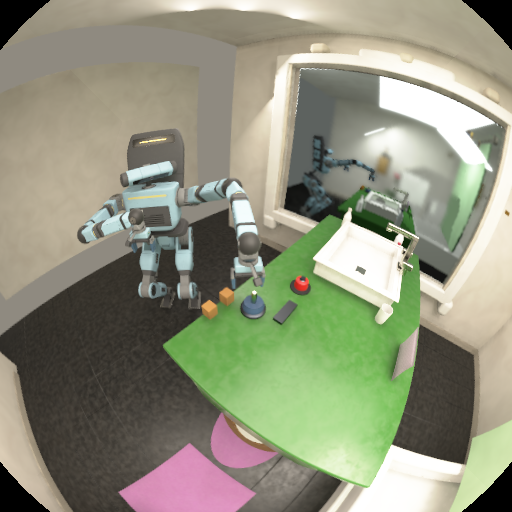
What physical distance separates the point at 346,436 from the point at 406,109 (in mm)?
2210

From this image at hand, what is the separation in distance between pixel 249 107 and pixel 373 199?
6.136ft

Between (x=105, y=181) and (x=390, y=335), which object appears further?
(x=105, y=181)

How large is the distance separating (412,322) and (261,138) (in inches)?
95.79

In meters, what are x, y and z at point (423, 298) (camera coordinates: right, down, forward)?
(1.952, 0.495, 1.689)

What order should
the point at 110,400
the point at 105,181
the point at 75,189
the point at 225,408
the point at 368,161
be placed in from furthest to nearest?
1. the point at 105,181
2. the point at 75,189
3. the point at 368,161
4. the point at 110,400
5. the point at 225,408

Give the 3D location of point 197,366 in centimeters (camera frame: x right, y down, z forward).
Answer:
(-22.3, 42.1, 65.1)

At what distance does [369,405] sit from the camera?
52.0cm

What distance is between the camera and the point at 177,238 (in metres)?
1.508

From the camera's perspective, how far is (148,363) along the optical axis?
135.3cm

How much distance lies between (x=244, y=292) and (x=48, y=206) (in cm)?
321.8

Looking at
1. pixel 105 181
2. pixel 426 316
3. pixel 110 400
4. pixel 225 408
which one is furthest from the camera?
pixel 105 181

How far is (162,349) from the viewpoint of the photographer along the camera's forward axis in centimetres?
148.9

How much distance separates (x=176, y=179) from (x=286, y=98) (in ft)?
4.889

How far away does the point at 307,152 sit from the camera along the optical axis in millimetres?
1849

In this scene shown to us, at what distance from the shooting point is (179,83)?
7.866ft

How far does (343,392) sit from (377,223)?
167.0cm

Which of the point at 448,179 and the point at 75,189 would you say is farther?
the point at 75,189

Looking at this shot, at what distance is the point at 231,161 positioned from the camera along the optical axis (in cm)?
265.5

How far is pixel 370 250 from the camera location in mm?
1352

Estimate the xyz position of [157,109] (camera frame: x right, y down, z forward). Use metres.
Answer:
(-1.675, -2.491, 2.422)

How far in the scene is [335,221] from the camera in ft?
5.767
